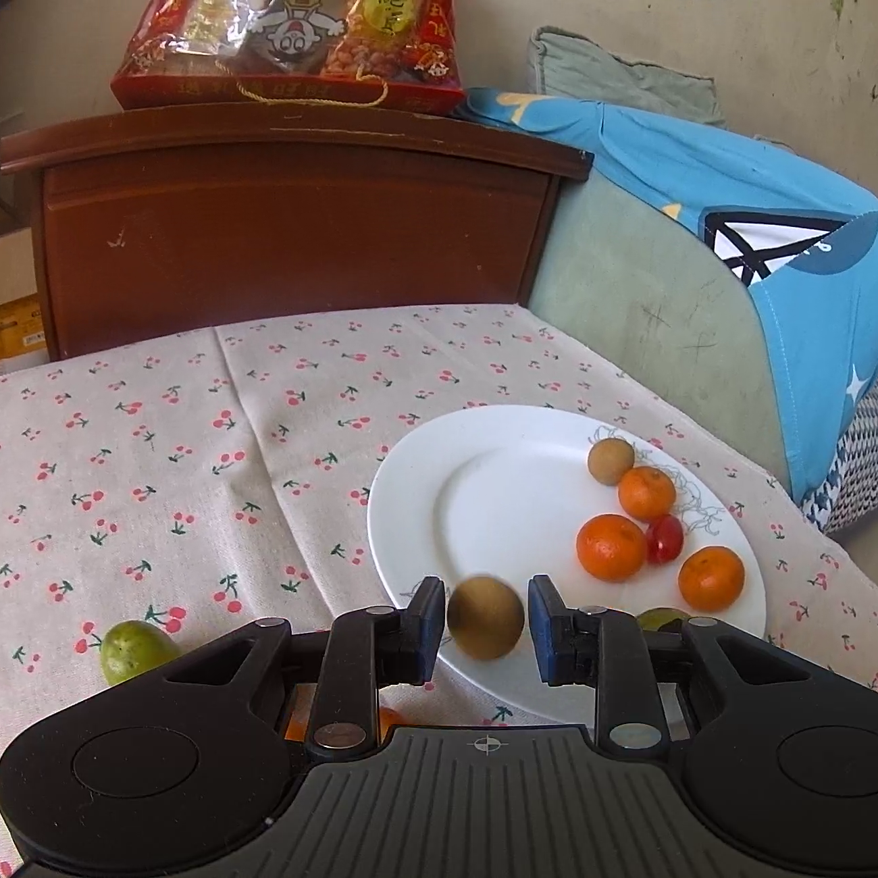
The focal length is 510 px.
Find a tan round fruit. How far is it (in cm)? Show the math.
Pixel: (486, 620)
Opposite edges: (466, 654), (502, 582)
Span in the image = sqrt((502 - 466)^2 + (654 - 582)^2) = 80 px
Real span: about 2.3 cm
Distance from the camera = focal length * real span / span in the image = 510 * 2.3 / 80 = 14.7 cm
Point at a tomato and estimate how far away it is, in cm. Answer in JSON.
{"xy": [666, 531], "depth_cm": 23.6}
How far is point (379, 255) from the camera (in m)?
0.38
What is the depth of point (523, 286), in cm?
48.4
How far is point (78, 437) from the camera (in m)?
0.21
